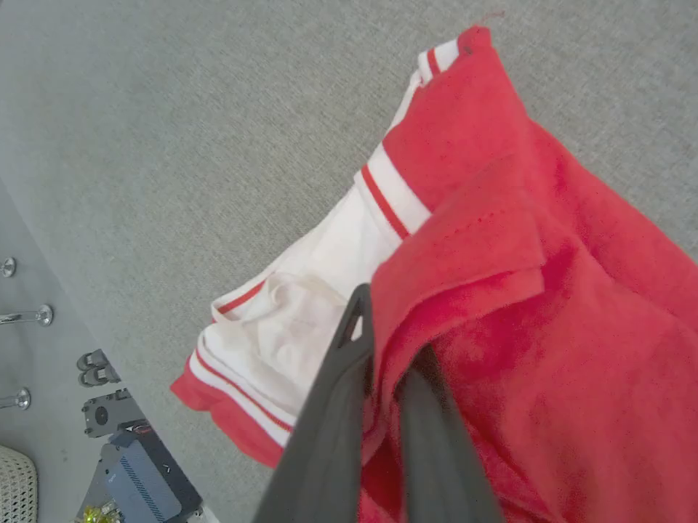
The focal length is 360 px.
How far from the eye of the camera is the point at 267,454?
0.485 feet

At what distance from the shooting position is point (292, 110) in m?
0.17

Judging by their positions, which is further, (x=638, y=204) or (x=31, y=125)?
(x=31, y=125)

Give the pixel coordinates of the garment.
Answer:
[554,304]

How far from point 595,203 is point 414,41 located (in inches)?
3.86

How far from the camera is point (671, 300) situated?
0.351 ft

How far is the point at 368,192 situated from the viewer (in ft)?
0.42

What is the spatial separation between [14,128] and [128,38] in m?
0.12

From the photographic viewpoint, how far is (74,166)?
0.741 ft

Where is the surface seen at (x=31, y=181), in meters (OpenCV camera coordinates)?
(-0.214, -0.054, 0.245)

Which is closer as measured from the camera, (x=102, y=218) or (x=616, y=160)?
(x=616, y=160)

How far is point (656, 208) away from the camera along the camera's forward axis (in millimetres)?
114

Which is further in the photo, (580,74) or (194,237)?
(194,237)

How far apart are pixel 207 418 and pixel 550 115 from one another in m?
0.21

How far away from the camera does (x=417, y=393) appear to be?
70 millimetres

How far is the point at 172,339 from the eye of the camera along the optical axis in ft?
0.63

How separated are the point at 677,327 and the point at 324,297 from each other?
0.11 meters

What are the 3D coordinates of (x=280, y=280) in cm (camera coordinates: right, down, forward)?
(-2.7, 0.8, 14.5)
